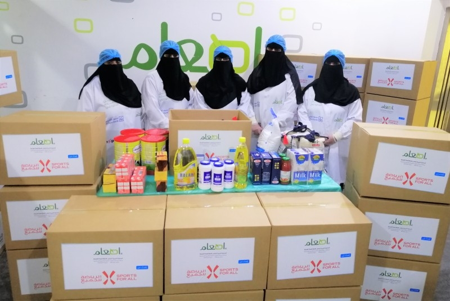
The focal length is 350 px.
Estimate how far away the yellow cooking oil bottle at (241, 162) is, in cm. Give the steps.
Edges: (241, 136), (241, 188)
Real span ≈ 27.0 cm
Span in the image = 188 - 136 = 52 px
Distance from the camera = focal length × real span / span in the image = 350 × 27.0 / 52 = 181.7 cm
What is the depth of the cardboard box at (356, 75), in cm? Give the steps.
Edges: (360, 57), (360, 93)
Real span ≈ 31.9 cm
Span in the image = 93 - 57 = 36 px
Distance from the camera = focal length × real span / span in the image = 350 × 31.9 / 36 = 310.1 cm
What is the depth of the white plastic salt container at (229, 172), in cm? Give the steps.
Edges: (229, 159), (229, 188)
Real span ≈ 15.1 cm
Span in the image = 188 - 159 = 29 px
Distance from the camera = focal length × real span / span in the image = 350 × 15.1 / 29 = 182.2 cm
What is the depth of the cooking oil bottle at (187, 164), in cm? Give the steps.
Edges: (186, 138), (184, 190)
Real span ≈ 26.5 cm
Span in the image = √((186 - 184)² + (190 - 138)²) = 52 px
Distance from the camera = focal length × real span / span in the image = 350 × 26.5 / 52 = 178.4 cm
